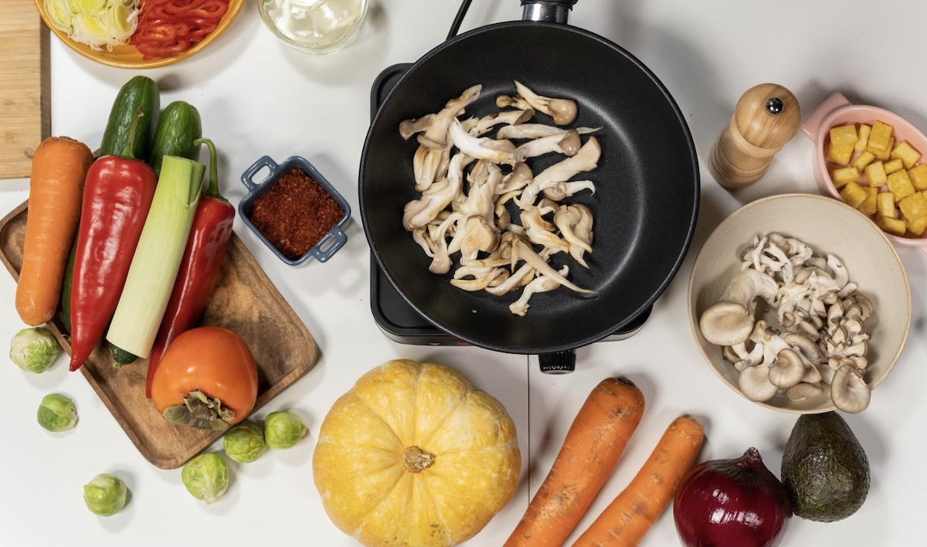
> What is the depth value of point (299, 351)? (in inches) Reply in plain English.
33.5 inches, roughly.
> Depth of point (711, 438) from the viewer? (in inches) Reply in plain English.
About 33.8 inches from the camera.
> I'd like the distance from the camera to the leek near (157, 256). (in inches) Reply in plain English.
Somewhere near 31.7 inches.
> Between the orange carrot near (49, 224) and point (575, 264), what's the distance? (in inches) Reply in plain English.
I'd say 17.0 inches.
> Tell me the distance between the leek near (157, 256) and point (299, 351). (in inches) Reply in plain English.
That's roughly 5.5 inches.
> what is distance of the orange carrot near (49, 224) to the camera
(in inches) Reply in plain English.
Looks like 32.5 inches.
